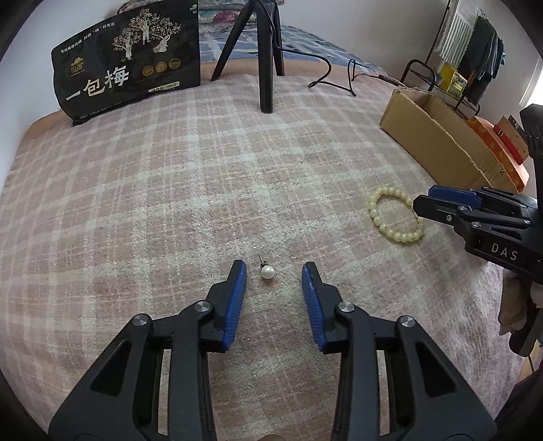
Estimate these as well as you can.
What distance separates the pearl earring at <267, 272> from the camera?

4.9 in

For this image, determine the depth of pixel <285, 242>.

5.5 in

What distance separates the plaid blanket at <204, 170> from the camera?

6.5 in

What is the depth value of pixel <162, 247>?

4.9 in

how far away is the pearl earring at <267, 272> from the plaid blanket at <204, 170>

3.9 in

Tell me the distance between the camera and pixel <420, 269>.

5.4 in

Let me know the depth of pixel <393, 235>.

5.9 in

